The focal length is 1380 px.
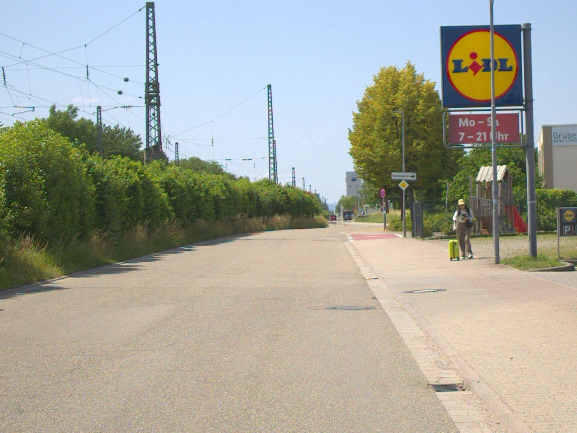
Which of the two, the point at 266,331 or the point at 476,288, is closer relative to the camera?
the point at 266,331

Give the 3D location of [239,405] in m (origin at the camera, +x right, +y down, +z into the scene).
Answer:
(-0.41, 1.54, 11.32)

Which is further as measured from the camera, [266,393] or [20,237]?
[20,237]

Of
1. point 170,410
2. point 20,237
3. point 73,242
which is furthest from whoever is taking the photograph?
point 73,242

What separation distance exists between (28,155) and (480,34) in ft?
36.4

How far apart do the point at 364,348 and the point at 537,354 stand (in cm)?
233

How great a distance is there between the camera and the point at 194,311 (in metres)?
21.9

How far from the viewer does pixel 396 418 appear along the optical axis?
1054 centimetres

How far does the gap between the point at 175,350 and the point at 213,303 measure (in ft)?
27.3

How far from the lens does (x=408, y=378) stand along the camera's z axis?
13151 millimetres

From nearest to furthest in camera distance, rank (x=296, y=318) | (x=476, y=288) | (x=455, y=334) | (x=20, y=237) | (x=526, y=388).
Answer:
(x=526, y=388) < (x=455, y=334) < (x=296, y=318) < (x=476, y=288) < (x=20, y=237)

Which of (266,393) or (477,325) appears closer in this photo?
(266,393)

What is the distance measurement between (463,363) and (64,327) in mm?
6853

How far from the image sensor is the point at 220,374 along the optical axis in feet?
44.2

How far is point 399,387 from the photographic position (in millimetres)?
12495

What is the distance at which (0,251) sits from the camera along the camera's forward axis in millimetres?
27154

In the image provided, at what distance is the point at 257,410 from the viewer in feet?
36.2

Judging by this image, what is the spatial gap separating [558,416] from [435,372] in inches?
136

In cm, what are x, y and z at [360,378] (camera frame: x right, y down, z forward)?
(70, 154, 1320)

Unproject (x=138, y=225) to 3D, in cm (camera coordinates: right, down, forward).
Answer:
(-546, 31, 5020)

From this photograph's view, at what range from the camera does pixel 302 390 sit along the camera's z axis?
12.2 meters

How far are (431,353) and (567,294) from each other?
8.57 m

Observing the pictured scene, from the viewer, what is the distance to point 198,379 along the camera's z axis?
43.2 ft
